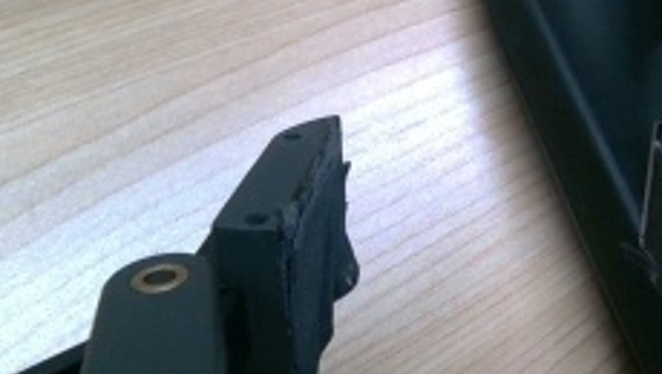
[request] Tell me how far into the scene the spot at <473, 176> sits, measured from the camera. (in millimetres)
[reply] Approximately 171 mm.
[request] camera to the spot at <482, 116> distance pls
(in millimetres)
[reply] Approximately 178 mm.
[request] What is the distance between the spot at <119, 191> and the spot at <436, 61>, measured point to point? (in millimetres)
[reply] Approximately 92 mm.
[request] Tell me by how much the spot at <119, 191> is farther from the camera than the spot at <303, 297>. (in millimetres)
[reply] Approximately 75 mm.
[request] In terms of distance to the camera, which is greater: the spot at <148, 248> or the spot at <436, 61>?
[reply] The spot at <436, 61>.
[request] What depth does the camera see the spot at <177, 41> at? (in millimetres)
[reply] Approximately 175 mm.
